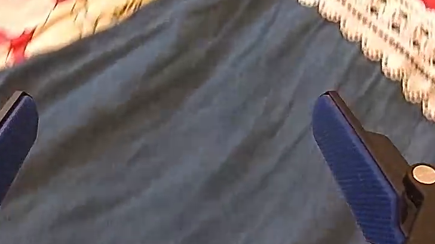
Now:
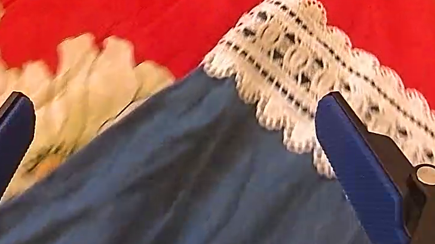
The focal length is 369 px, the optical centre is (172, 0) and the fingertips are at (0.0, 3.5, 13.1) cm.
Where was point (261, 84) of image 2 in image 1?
out of view
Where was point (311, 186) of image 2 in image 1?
[318, 26]
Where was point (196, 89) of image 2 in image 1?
out of view
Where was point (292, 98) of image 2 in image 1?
out of view
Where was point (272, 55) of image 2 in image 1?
out of view
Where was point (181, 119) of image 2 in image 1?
out of view
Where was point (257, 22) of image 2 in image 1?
out of view
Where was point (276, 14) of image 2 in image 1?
out of view
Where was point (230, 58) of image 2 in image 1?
out of view
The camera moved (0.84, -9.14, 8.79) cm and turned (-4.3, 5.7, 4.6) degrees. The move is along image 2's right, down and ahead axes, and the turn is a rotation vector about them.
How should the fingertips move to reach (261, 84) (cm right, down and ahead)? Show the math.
Match in image 1: out of view, so can't triangulate
Estimated depth ≈ 17.6 cm
Right of the camera ≈ 4.5 cm
Down from the camera ≈ 4.2 cm
From the fingertips = (right, down, depth) - fingertips = (4.5, 4.2, 17.6) - (0.0, 3.5, 13.1) = (4.5, 0.7, 4.5) cm
Between the fingers? no
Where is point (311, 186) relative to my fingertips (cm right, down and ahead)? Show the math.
Match in image 1: (318, 26)
Lens distortion: too large to triangulate
Estimated depth ≈ 14.3 cm
Right of the camera ≈ 6.3 cm
Down from the camera ≈ 8.5 cm
From the fingertips = (right, down, depth) - fingertips = (6.3, 8.5, 14.3) - (0.0, 3.5, 13.1) = (6.3, 5.0, 1.2) cm
Between the fingers? no
